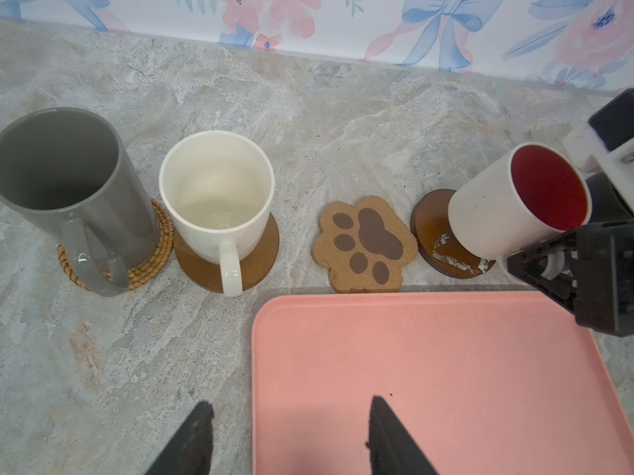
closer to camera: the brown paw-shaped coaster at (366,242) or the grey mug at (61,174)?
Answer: grey mug
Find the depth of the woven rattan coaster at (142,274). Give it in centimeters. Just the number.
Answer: 27.8
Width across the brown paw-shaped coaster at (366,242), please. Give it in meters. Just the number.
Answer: 0.119
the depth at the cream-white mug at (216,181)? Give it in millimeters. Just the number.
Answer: 261
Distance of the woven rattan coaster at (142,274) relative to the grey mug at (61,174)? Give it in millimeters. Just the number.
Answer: 101
